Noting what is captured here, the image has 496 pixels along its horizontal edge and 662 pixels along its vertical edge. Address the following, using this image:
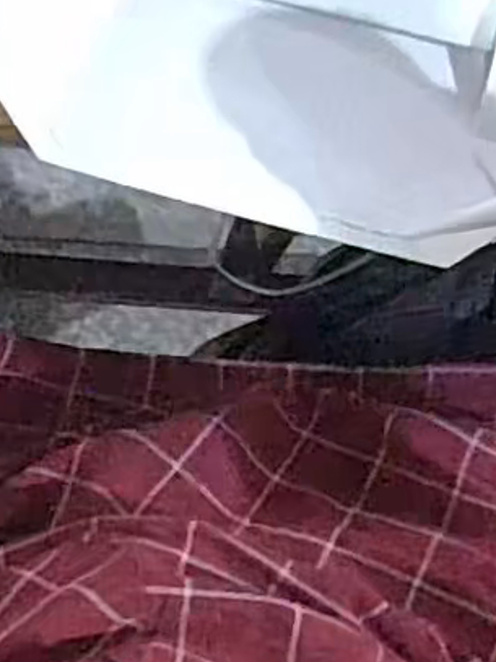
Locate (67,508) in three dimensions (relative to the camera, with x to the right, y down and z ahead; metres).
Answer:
(-0.074, 0.072, 0.398)

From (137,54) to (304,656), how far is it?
223mm

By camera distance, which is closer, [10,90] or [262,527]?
[10,90]

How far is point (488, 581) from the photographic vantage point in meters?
0.394

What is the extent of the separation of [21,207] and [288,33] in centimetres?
72.6

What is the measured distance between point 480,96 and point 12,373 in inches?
11.00

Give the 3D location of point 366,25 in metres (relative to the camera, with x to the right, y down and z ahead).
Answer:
(0.046, -0.118, 0.378)

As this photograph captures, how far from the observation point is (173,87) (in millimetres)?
366

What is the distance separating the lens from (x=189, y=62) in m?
0.368

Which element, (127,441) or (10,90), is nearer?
(10,90)

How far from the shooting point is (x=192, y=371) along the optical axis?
0.520 m

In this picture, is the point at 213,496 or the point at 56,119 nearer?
the point at 56,119

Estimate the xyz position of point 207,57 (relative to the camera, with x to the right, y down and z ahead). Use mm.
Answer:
(-15, -103, 369)

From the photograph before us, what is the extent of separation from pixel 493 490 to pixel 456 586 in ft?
0.162

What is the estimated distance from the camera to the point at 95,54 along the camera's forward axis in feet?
1.171

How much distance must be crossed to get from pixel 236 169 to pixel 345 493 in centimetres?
15.4

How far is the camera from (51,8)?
1.161 ft

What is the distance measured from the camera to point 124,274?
1095mm

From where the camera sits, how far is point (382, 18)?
377 mm

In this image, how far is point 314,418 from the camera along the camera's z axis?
457 millimetres

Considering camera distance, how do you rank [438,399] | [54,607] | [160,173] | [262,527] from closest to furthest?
1. [54,607]
2. [160,173]
3. [262,527]
4. [438,399]

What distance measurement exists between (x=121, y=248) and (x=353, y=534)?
0.727 metres

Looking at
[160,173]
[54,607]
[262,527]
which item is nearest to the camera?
[54,607]
